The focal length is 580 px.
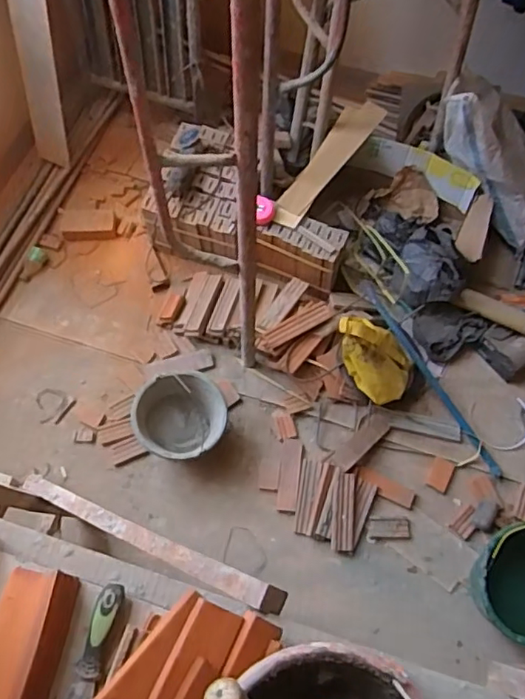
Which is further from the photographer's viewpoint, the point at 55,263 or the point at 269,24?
the point at 55,263

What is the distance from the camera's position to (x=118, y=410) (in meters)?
1.881

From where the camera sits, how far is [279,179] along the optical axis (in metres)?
2.153

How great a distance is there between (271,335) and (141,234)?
68.8cm

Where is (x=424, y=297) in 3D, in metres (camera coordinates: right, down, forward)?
(0.543, -0.173, 1.941)

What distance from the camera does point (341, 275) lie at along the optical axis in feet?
6.864

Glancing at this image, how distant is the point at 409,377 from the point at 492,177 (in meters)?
0.768

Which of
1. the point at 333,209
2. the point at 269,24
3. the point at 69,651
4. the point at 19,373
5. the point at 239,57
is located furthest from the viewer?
the point at 333,209

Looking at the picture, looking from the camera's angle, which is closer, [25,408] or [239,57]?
[239,57]

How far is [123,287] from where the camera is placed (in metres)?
2.124

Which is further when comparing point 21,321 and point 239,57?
point 21,321

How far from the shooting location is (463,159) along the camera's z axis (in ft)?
6.674

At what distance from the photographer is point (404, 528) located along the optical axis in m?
1.708

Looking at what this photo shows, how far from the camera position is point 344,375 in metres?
1.863

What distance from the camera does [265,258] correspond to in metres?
2.055

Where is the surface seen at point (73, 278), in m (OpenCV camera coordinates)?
(-0.686, -0.254, 2.141)

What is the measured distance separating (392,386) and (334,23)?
1126 mm

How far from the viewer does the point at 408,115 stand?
2347 millimetres

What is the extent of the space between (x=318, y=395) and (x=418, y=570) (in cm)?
61.9

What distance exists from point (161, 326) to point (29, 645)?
141.8cm

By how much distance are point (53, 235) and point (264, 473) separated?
1.210 m

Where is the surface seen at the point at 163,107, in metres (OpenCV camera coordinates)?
(-0.403, -0.980, 2.430)

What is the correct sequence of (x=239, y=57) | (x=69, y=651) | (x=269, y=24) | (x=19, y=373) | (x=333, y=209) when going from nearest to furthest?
(x=69, y=651), (x=239, y=57), (x=269, y=24), (x=19, y=373), (x=333, y=209)
